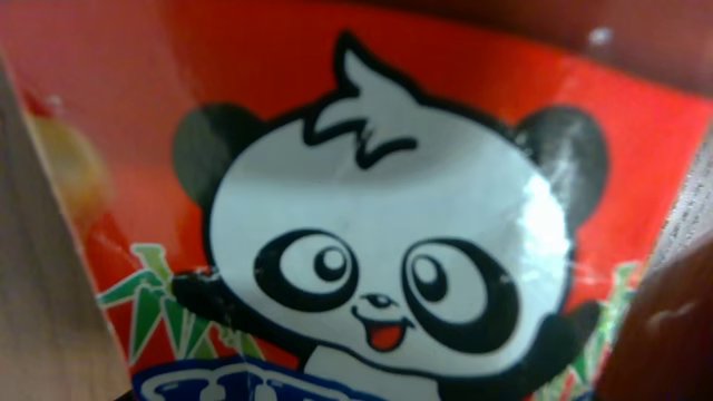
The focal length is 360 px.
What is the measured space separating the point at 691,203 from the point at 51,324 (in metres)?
0.167

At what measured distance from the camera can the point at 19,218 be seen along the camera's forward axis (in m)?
0.084

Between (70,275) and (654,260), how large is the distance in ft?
0.495

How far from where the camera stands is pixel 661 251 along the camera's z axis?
0.310 feet

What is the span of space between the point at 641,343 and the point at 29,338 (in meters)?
0.171

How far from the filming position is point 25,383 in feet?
0.328

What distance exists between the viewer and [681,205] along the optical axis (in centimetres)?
9.0

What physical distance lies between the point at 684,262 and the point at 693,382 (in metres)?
0.045

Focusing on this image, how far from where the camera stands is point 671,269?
97 millimetres

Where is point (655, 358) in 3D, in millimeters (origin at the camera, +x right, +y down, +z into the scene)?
(90, 48, 107)

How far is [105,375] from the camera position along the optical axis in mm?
100

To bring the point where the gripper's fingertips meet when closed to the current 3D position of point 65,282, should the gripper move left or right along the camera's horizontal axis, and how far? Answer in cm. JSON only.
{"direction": "left", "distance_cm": 7.2}

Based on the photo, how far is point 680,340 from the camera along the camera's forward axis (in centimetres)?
10.5

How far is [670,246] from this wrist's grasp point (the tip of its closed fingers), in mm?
86

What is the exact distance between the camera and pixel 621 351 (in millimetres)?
106

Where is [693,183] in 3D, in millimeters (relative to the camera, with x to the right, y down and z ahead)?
(84, -4, 88)

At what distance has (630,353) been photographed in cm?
10.6

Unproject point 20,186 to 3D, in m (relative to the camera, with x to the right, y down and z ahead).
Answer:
(-0.076, -0.003, 0.081)

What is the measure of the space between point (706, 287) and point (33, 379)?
0.188 meters
